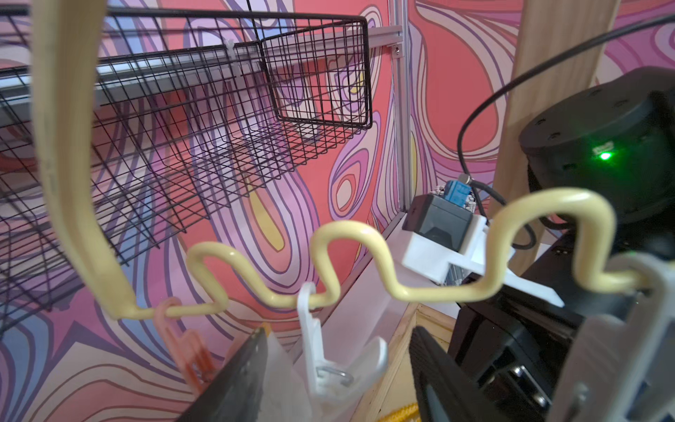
displacement to the white clip at pixel (329, 365), fingertip origin, gripper axes
(Unit: millimeters)
4 mm left; 9 mm down; 4 mm back
